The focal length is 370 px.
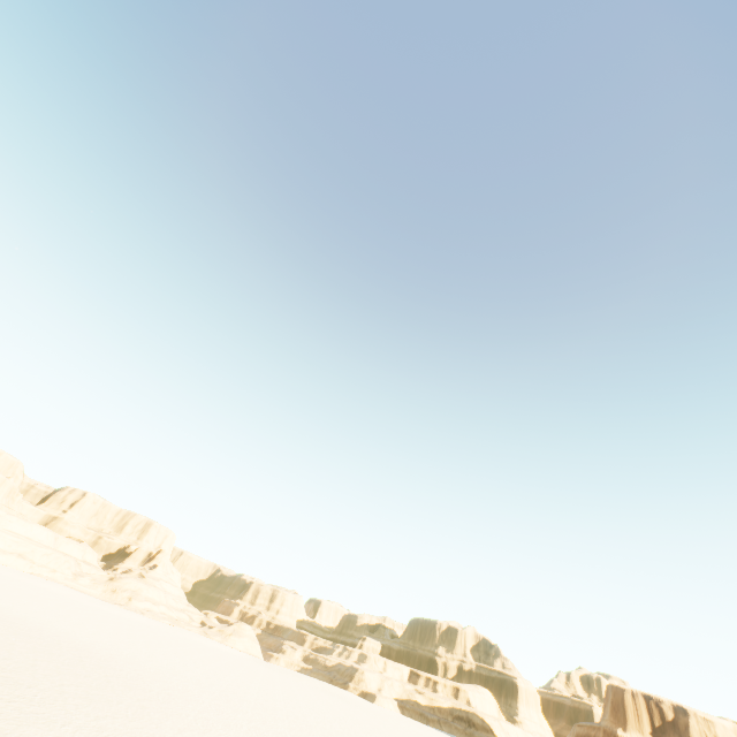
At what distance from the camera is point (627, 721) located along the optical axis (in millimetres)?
59250

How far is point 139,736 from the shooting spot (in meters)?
13.0

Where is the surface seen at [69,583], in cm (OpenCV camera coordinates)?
(-6097, 4382, 7519)

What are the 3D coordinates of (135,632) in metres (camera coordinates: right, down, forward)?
(-28.08, 31.83, 44.38)

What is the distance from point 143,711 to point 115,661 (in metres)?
11.1

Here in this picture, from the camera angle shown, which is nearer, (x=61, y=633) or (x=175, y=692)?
(x=175, y=692)

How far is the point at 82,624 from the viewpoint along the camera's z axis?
34.4m

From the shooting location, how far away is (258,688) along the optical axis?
3722 cm

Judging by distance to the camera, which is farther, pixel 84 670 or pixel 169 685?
pixel 169 685

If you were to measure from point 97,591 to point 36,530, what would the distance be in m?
18.9

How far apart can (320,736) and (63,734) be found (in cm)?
2074

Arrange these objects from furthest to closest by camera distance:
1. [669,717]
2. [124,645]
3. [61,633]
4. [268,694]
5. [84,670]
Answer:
[669,717] → [268,694] → [124,645] → [61,633] → [84,670]

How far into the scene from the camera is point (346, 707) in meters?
51.5

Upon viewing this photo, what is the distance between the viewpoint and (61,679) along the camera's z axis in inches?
626

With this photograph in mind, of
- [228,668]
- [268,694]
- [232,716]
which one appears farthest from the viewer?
[228,668]

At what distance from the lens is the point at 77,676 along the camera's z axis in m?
17.3

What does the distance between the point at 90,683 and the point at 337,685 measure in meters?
76.0

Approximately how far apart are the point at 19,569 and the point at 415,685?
82946 mm

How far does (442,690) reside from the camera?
78.6 metres

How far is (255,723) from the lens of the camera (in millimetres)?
21422

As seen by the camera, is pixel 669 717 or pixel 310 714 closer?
pixel 310 714

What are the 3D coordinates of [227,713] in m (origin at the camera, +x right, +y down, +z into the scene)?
(-8.18, 20.01, 21.38)

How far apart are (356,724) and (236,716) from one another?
23.9 metres
